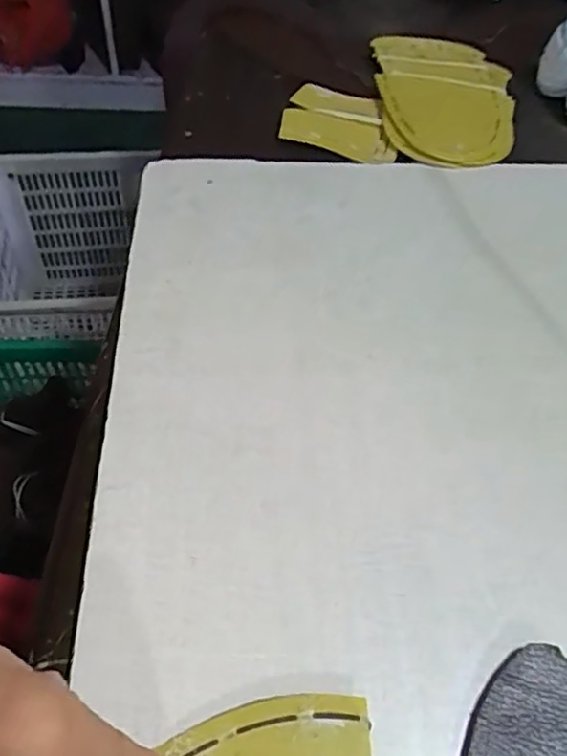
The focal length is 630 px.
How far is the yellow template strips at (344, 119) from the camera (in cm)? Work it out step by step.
Edge pixels: (280, 122), (396, 152)
Physical size ≈ 8.7 cm
Size in the image = √((396 − 280)² + (152 − 122)²) = 120 px
Depth = focal length × physical size / size in the image = 630 × 8.7 / 120 = 45.7 cm
